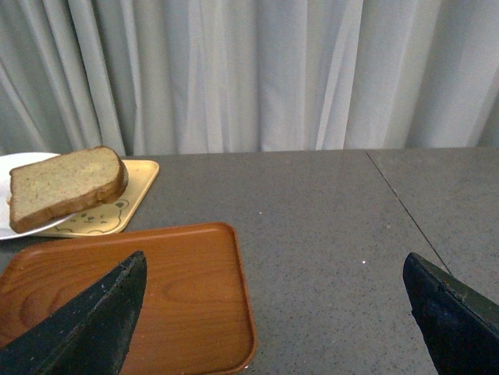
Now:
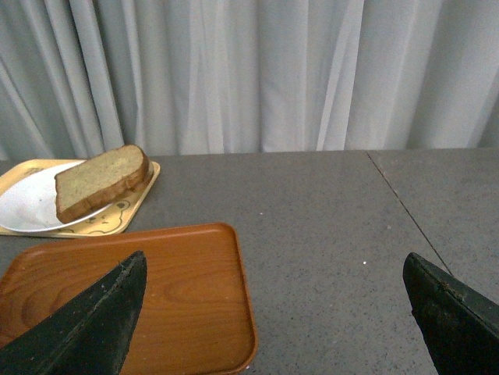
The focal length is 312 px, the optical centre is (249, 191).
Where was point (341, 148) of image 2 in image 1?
[341, 147]
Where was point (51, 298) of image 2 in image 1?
[49, 297]
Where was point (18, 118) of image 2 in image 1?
[17, 118]
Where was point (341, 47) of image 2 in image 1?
[340, 46]
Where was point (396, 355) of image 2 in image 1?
[395, 355]
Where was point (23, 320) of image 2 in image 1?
[22, 320]
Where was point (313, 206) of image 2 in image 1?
[312, 206]
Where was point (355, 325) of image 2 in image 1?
[354, 324]
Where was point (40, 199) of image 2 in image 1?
hidden
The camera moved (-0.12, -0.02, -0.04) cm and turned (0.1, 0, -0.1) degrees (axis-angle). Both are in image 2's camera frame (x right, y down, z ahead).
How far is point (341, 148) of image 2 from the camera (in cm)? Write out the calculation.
Match in image 1: (341, 147)
Lens distortion: small
With the camera's turn undone = (341, 147) rotated by (-0.1, 0, 0.1) degrees = (341, 148)
Parallax in x = 341 - 341 = 0 px, too small to triangulate
Estimated depth ≈ 68.6 cm
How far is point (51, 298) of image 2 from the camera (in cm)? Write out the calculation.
Match in image 1: (49, 297)
Lens distortion: small
With the camera's turn undone = (49, 297) rotated by (-0.1, 0, 0.1) degrees = (49, 297)
Parallax in x = 49 - 51 = -2 px, too small to triangulate
Estimated depth ≈ 37.9 cm
